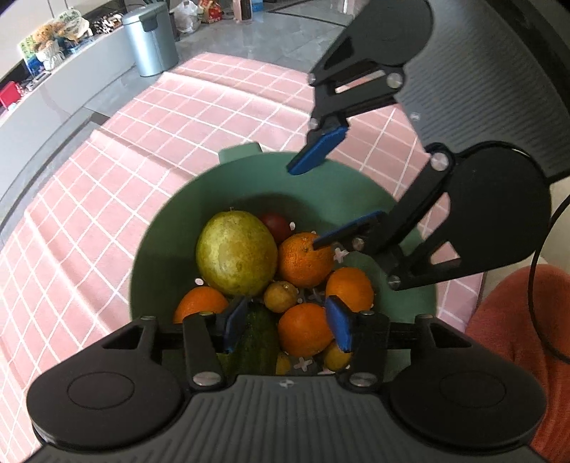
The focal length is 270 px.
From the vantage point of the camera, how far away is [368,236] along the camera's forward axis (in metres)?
0.137

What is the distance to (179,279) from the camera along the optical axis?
0.584ft

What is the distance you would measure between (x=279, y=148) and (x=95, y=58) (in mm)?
1472

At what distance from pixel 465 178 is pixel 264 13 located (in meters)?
2.285

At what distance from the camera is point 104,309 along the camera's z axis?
0.661 ft

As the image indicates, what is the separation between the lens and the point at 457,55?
6.7 centimetres

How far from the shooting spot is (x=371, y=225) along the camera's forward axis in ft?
0.447

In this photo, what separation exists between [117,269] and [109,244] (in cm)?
3.2

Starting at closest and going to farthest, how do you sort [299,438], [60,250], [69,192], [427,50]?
1. [299,438]
2. [427,50]
3. [60,250]
4. [69,192]

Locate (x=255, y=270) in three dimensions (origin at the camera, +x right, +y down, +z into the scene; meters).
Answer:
(-0.022, 0.022, 0.188)

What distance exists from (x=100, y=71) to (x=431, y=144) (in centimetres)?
166.2

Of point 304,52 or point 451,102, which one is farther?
point 304,52

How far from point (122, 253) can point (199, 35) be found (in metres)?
1.806

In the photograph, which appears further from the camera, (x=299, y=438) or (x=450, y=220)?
(x=450, y=220)

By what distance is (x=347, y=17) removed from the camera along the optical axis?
1.561m

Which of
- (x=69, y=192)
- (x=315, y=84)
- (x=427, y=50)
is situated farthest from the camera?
(x=69, y=192)

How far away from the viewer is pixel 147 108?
32.9 cm

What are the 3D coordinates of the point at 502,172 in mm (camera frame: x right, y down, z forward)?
(78, -24, 71)

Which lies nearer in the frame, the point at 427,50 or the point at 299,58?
the point at 427,50

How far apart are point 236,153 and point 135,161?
17.7 cm

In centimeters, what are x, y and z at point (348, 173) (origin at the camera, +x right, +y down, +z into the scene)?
(4.8, -5.1, 19.8)

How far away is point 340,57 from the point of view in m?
0.119

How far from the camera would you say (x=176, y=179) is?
26.6 centimetres
